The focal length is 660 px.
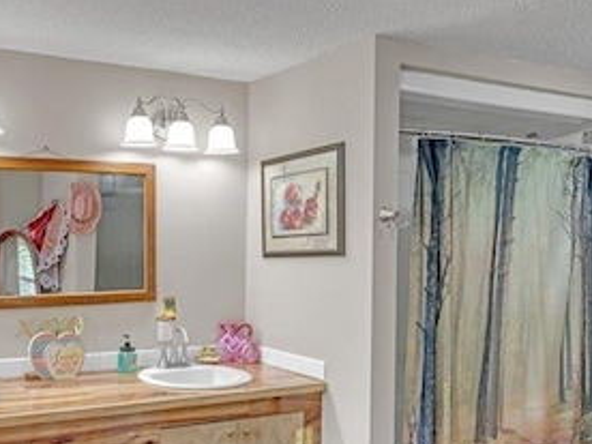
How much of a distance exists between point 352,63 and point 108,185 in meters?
1.17

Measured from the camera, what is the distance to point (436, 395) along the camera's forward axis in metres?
2.90

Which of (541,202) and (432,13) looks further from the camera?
(541,202)

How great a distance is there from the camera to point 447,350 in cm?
294

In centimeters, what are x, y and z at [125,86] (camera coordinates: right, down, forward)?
(-79, -63, 300)

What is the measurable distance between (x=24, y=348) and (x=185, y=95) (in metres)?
1.42

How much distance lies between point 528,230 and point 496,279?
288 millimetres

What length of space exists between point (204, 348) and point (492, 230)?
138cm

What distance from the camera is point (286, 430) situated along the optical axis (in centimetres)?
275

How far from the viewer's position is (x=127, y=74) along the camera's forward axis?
3002 mm

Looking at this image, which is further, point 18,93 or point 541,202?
point 541,202

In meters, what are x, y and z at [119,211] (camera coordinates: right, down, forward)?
(-0.82, -0.05, 2.97)

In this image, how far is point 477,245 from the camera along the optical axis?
10.0ft

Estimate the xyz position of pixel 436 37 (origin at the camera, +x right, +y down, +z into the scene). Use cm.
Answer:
(52, -71, 279)

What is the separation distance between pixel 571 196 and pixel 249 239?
148 centimetres

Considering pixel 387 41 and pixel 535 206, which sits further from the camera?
pixel 535 206

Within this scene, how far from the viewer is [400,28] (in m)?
2.66

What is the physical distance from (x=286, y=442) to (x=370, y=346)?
1.80ft

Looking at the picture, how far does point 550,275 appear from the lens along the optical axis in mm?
3291

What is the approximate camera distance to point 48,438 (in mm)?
2160

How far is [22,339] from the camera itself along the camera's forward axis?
2.67m
